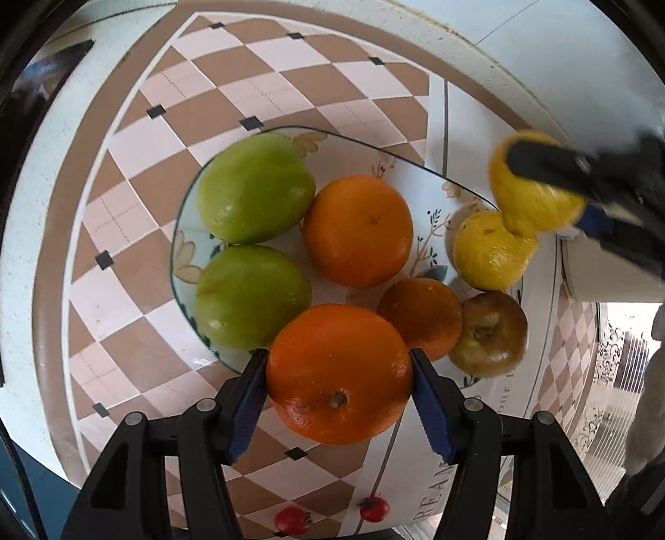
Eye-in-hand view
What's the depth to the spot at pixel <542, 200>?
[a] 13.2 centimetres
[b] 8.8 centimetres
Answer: b
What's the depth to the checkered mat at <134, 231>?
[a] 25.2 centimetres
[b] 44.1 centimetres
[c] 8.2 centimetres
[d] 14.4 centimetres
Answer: d
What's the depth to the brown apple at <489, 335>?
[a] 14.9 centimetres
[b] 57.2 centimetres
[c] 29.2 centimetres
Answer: a
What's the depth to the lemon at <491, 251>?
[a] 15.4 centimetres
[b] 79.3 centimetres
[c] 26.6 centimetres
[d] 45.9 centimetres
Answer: a
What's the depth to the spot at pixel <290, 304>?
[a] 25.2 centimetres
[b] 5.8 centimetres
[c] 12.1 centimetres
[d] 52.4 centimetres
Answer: c
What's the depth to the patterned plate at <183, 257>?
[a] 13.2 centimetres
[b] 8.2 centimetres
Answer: a
